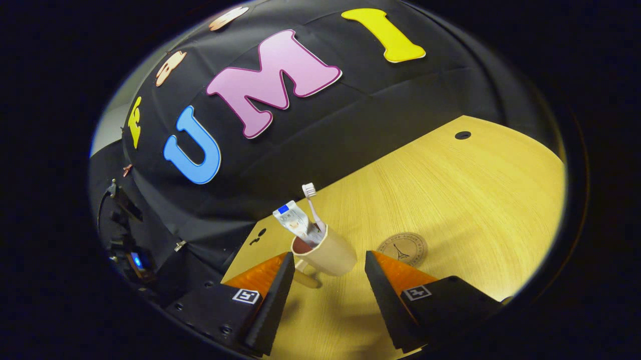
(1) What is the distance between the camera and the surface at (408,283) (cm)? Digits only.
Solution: 7.3
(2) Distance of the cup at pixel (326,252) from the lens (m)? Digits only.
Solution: 0.233
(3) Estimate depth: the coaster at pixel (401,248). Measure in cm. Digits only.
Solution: 22.2
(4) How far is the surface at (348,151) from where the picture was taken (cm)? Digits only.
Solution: 51.9
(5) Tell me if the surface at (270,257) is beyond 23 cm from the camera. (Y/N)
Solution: Y.
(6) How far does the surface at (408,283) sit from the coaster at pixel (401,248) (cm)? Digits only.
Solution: 17.4
